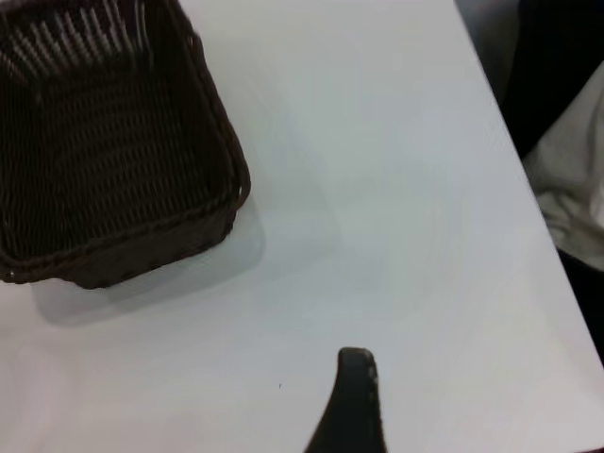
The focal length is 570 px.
Question: ok so the point at [322, 408] and the point at [70, 48], which one is further away from the camera in this shot
Reply in plain English.
Answer: That would be the point at [70, 48].

Question: Work out how far the black basket at [103, 151] is from the camera's viewpoint. Measure in metres. Reply in plain English.
Answer: Roughly 0.56 metres from the viewpoint.

Question: At what distance from the camera does the point at [305, 410] appear, in metres? Reply in plain English.
Answer: The point at [305, 410] sits about 0.46 metres away.

Question: What's the camera depth reading for the point at [485, 225], in metres? Reply in plain English.
Answer: Around 0.54 metres.

Question: From where this photo was taken, how far away is the point at [497, 269], in metres? Reply in plain English.
Answer: Somewhere near 0.52 metres.

